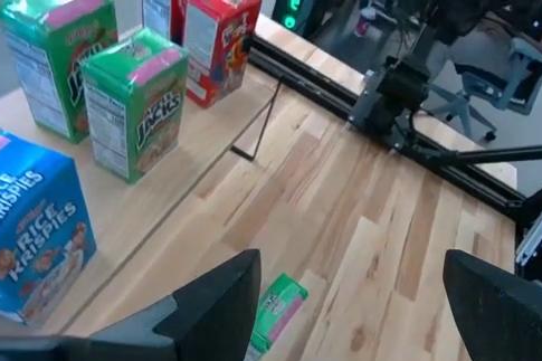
If the left and right halves of the photo were swapped, would the blue cereal box @ column 29, row 245 end up in the right half?
=> yes
Measured horizontally, which side edge of the photo is a shorter distance from the red box @ column 161, row 21: left or right?
=> left
Would swinging the camera left bring the red box @ column 161, row 21 closer to the middle of the image?
=> yes
